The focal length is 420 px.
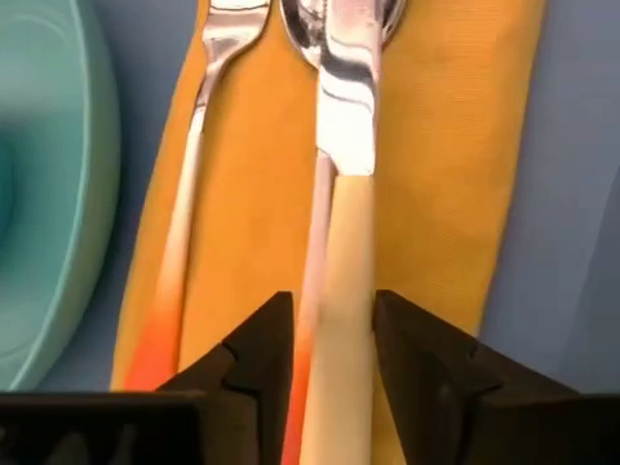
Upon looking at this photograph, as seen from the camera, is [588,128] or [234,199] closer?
[588,128]

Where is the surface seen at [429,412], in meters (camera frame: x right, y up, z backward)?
(0.021, -0.031, -0.073)

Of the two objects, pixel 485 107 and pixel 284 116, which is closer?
pixel 485 107

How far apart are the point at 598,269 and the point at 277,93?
10.6 centimetres

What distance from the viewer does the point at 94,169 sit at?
14.2 cm

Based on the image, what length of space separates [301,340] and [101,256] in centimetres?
9.2

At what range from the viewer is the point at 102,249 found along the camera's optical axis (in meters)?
0.158

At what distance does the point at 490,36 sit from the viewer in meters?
0.113

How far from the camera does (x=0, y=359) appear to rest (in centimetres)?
18.9

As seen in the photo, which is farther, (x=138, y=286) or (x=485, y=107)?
(x=138, y=286)

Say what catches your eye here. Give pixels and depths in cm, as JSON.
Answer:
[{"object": "yellow-orange napkin", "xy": [457, 169], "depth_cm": 11.4}, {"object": "knife", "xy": [350, 91], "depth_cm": 12.0}, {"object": "fork", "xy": [190, 164], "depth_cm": 14.1}]

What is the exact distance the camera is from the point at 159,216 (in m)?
0.149

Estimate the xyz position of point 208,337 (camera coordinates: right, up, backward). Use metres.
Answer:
(-0.034, -0.035, -0.138)

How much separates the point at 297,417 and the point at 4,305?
0.164 meters

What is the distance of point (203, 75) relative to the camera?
14.5 centimetres

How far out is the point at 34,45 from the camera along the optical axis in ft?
0.640

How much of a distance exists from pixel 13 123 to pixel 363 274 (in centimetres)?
19.4

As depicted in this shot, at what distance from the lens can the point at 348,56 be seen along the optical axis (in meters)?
0.120
